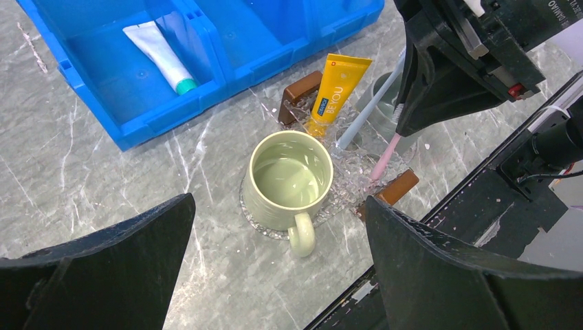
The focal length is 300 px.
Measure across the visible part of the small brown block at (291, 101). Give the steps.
Real size ≈ 8.5 cm
Edges: (278, 120), (313, 72)
Apparent size = √((313 - 278)² + (120 - 72)²) = 59 px
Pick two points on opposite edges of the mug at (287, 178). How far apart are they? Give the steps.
Real size ≈ 11.9 cm
Edges: (274, 229), (301, 132)
Apparent size = √((301 - 274)² + (229 - 132)²) = 101 px
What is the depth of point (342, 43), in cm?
51.8
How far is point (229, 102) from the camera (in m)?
0.439
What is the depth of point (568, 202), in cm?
45.8
